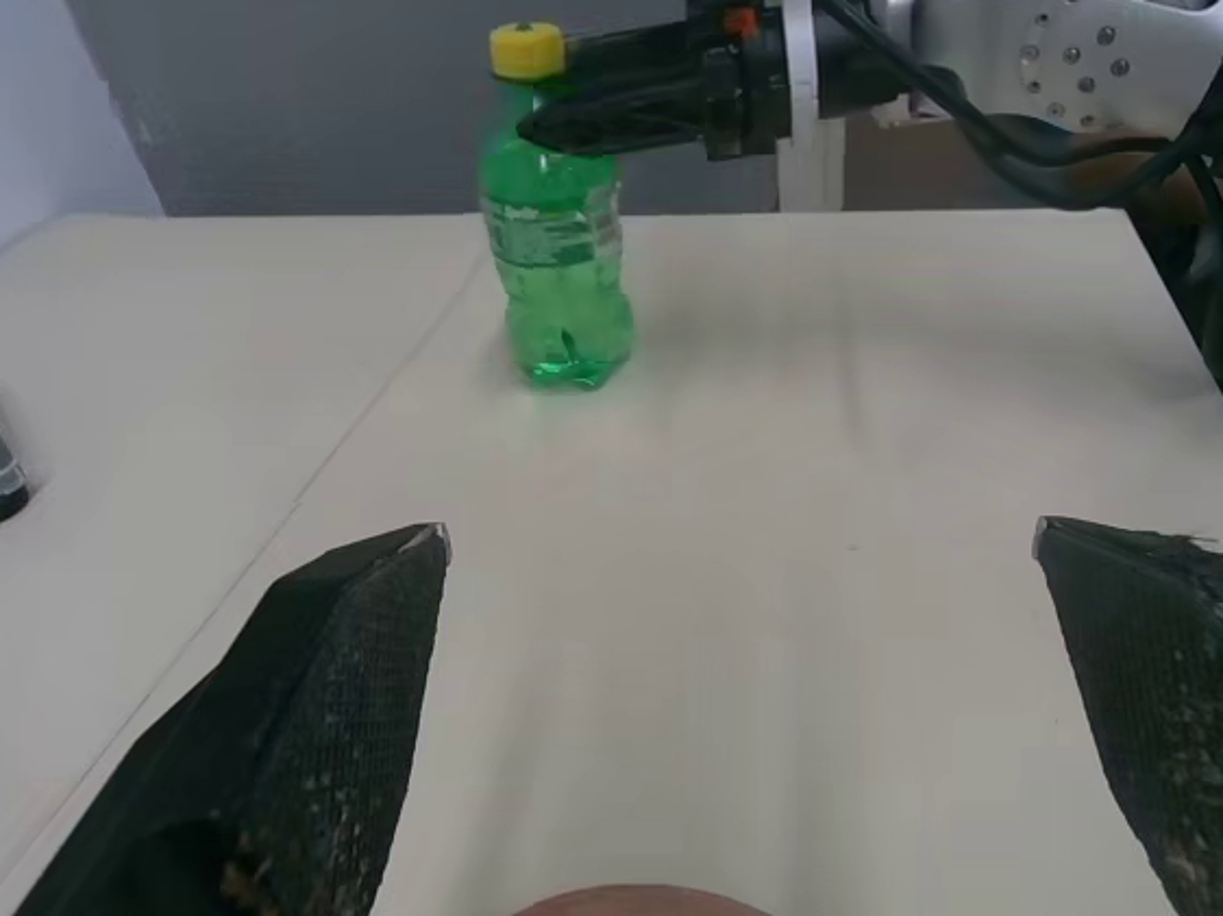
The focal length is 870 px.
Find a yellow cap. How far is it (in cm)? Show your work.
Location: (525, 53)
Endpoints: (490, 52), (564, 52)
Apparent size = 564 − 490 = 74 px
True size ≈ 2.8 cm
Depth = focal length × true size / apparent size = 870 × 2.8 / 74 = 32.9 cm
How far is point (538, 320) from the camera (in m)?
0.396
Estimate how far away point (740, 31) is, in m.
0.301
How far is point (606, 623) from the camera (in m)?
0.297
